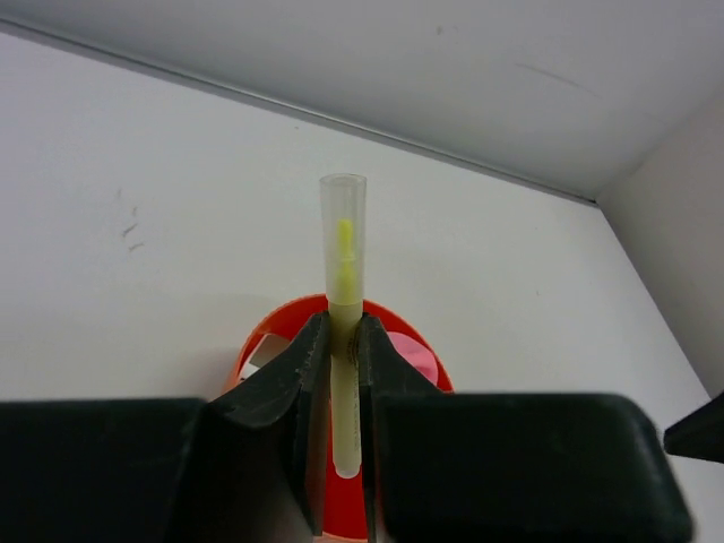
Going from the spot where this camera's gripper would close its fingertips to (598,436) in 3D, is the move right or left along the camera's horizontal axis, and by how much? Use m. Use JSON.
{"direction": "right", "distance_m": 0.024}

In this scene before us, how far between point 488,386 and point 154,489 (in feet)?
1.473

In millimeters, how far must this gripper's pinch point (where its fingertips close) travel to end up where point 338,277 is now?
19

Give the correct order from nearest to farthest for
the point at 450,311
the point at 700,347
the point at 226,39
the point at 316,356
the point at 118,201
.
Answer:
the point at 316,356, the point at 118,201, the point at 450,311, the point at 226,39, the point at 700,347

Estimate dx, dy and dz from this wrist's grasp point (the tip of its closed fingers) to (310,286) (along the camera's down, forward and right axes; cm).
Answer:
(-0.5, 27.1, -4.6)

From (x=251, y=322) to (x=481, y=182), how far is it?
1.467ft

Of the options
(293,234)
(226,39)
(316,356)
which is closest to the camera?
(316,356)

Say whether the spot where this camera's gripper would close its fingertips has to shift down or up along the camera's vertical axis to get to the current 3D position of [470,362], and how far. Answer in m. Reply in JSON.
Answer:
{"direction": "down", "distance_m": 0.074}

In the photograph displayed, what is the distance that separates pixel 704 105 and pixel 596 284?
0.372 m

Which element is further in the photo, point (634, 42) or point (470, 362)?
point (634, 42)

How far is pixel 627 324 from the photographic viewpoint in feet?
2.082

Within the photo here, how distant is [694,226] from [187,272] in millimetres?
800

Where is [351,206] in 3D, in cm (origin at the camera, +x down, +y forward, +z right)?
(-2.0, 13.7, -0.5)

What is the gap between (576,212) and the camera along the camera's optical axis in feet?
2.525

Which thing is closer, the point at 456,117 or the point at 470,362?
the point at 470,362

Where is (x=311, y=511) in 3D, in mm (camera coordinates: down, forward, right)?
(49, 90, -11)

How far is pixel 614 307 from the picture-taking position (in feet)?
2.119

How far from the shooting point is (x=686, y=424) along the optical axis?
28.7 cm

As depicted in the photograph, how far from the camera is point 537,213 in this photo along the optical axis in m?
0.704

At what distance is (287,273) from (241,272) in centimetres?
4.4

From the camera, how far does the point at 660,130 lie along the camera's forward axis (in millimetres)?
755

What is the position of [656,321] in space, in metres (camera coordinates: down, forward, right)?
(0.077, 0.679, 0.449)

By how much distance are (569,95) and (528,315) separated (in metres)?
0.361

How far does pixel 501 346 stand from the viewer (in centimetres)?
48.9

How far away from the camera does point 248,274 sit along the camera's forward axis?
0.397 metres

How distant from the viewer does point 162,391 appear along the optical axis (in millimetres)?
309

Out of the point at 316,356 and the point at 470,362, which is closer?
the point at 316,356
